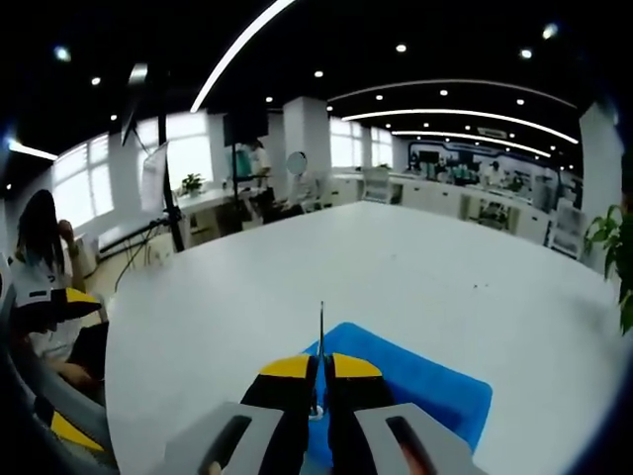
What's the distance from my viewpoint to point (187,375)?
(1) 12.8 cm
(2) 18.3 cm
2
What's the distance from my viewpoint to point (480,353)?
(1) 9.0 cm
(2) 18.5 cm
2
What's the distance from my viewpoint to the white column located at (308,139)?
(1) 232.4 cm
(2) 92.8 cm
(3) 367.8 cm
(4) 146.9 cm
3
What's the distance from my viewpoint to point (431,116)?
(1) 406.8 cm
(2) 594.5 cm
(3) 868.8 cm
1
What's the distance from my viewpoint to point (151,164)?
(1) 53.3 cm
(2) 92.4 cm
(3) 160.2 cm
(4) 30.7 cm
1
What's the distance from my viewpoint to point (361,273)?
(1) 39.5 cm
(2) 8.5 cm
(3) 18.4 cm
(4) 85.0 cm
1
